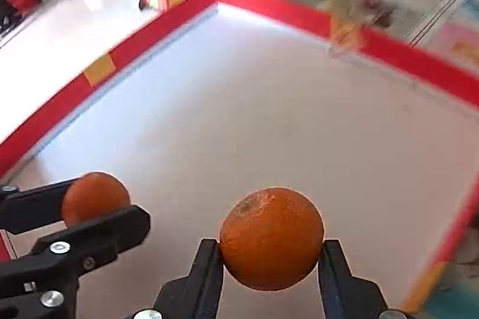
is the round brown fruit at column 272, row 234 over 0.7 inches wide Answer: yes
